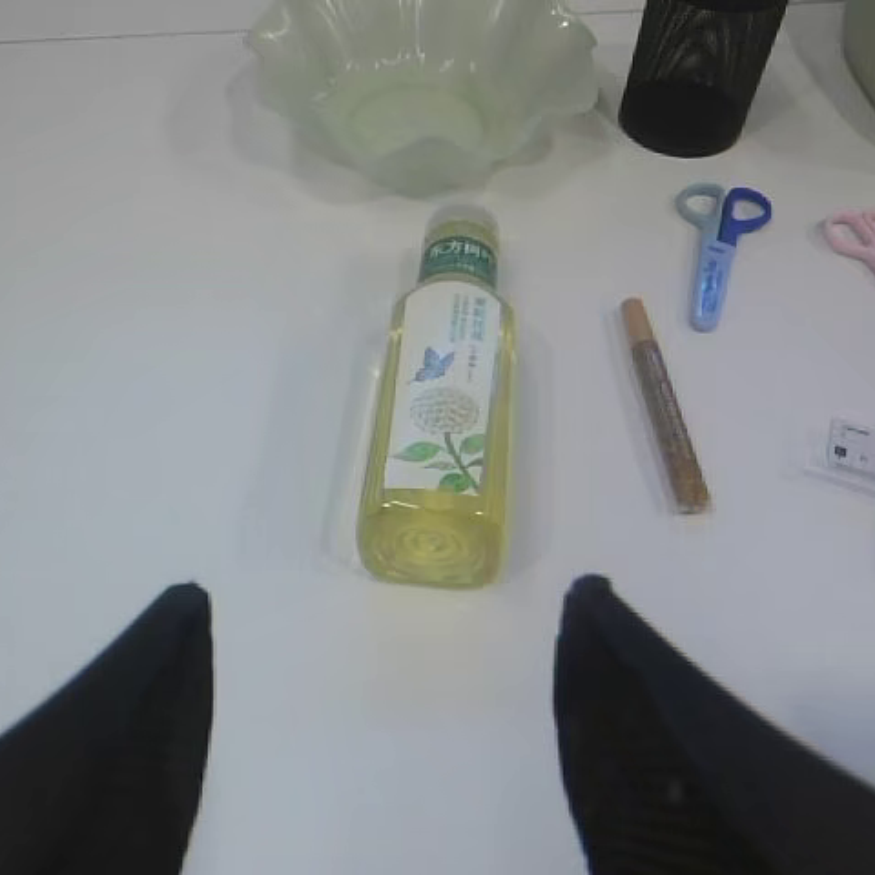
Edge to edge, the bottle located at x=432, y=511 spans 5.7 centimeters.
